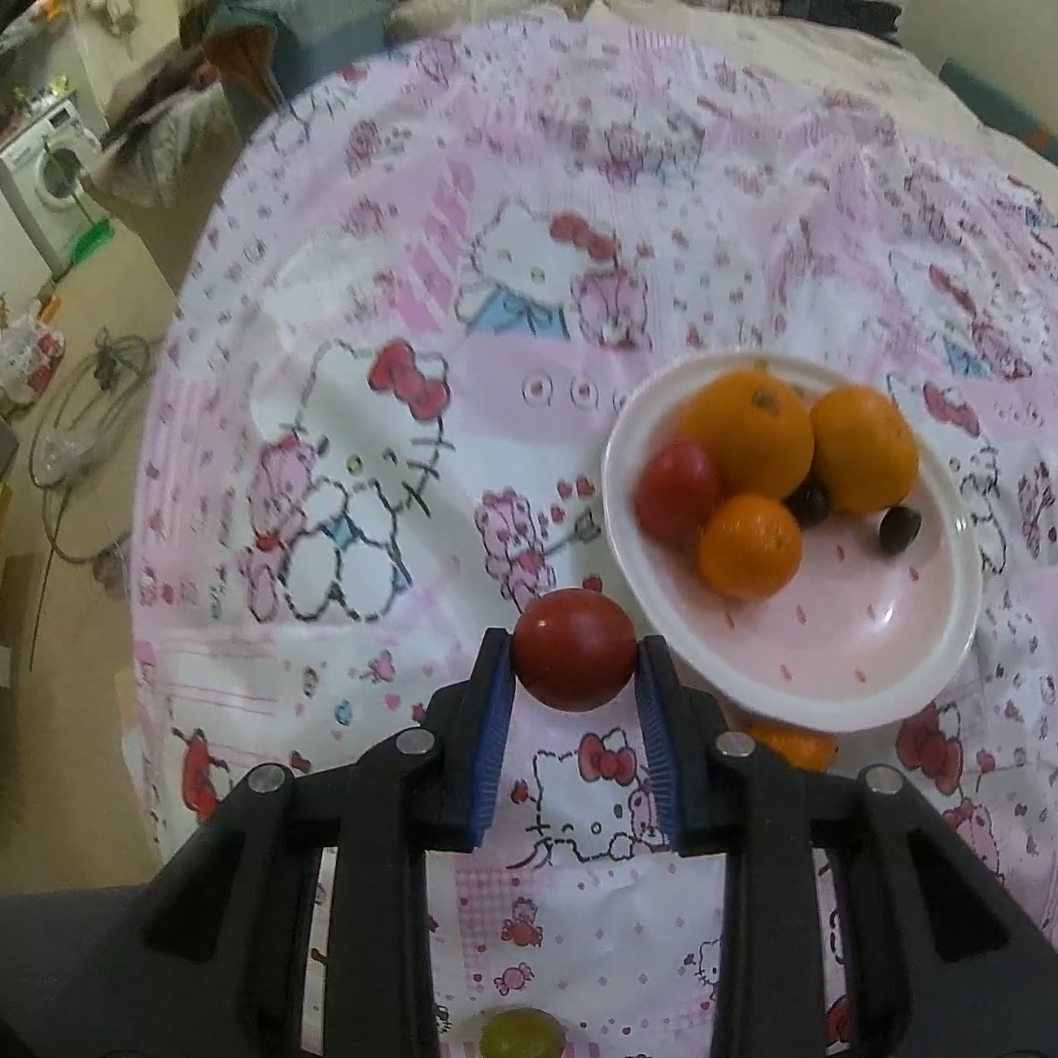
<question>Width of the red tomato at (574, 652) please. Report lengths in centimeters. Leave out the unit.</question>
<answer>2.9</answer>
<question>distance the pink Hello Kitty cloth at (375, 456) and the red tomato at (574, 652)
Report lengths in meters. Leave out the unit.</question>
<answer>0.138</answer>
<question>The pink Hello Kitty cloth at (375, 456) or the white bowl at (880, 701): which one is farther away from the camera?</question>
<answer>pink Hello Kitty cloth</answer>
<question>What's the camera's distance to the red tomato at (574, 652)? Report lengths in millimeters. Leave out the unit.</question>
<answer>110</answer>
